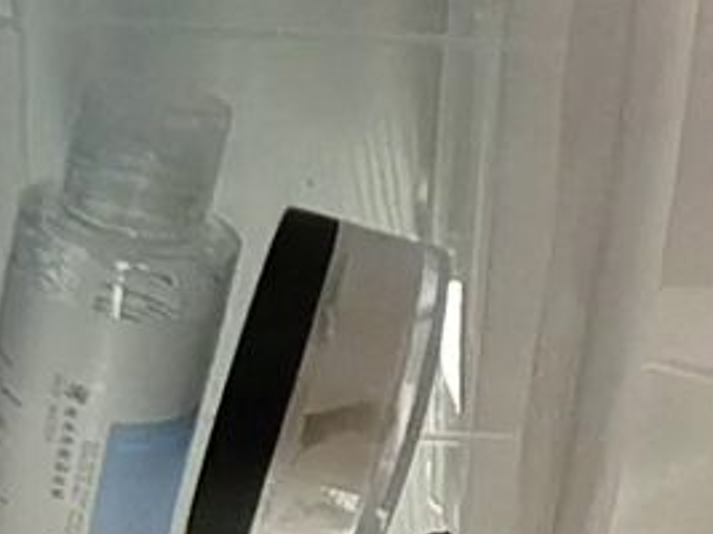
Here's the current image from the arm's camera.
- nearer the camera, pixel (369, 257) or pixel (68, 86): Pixel (369, 257).
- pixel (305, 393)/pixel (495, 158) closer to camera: Pixel (305, 393).
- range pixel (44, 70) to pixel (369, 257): 8 inches.
